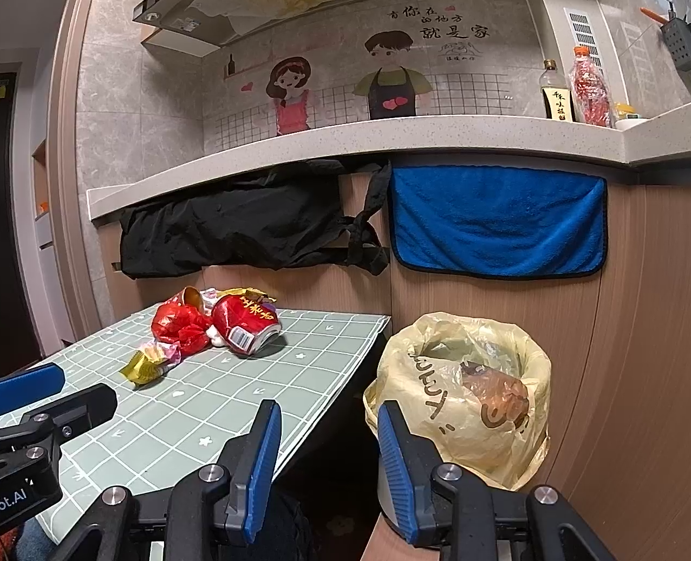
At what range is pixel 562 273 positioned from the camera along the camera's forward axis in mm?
442

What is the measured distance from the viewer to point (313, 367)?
0.419 m

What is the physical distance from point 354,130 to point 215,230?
1.122ft

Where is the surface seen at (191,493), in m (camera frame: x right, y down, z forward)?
(-0.036, 0.049, 0.061)

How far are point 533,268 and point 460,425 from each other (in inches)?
11.21

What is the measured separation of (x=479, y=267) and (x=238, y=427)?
408 mm

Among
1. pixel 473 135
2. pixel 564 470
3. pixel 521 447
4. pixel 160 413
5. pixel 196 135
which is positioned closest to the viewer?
pixel 521 447

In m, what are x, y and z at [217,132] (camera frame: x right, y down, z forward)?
(-0.543, -0.664, 1.281)

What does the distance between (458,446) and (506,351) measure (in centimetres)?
20.4

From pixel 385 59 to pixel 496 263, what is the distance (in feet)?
2.945

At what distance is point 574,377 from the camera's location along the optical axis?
1.540 ft

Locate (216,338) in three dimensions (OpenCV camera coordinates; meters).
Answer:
(-0.203, 0.089, 0.493)

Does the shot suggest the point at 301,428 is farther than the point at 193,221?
No

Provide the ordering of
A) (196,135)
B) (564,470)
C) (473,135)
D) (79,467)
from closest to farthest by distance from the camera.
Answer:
(79,467)
(473,135)
(564,470)
(196,135)

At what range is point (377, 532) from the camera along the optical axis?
0.420 m

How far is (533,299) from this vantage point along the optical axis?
1.565 ft

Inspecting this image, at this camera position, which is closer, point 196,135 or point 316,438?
point 316,438

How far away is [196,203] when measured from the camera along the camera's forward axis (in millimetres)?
667

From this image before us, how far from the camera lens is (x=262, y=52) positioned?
1.117 meters

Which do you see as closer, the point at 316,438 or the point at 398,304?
the point at 316,438

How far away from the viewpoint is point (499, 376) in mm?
319

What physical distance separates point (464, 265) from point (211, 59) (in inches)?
57.38

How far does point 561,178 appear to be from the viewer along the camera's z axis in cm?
41.5
